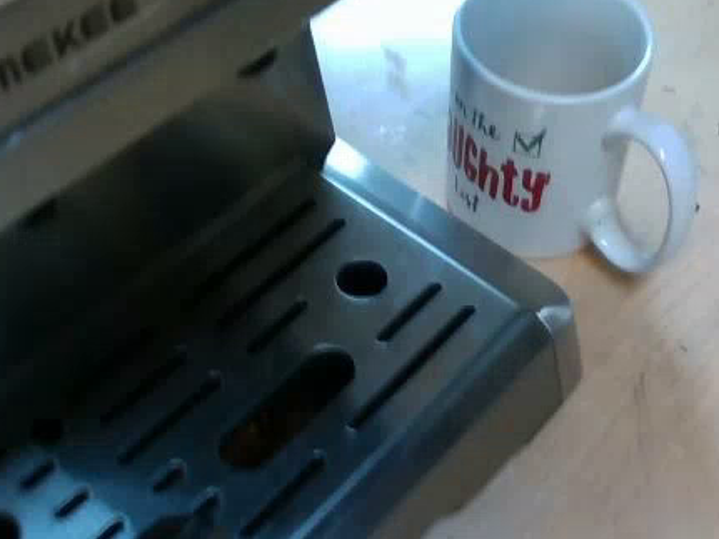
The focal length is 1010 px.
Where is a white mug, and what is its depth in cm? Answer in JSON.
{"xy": [551, 57], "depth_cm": 45.3}
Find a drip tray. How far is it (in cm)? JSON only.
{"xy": [322, 376], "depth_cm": 35.1}
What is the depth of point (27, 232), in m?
0.305
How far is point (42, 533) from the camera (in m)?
0.308
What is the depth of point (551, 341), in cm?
37.0
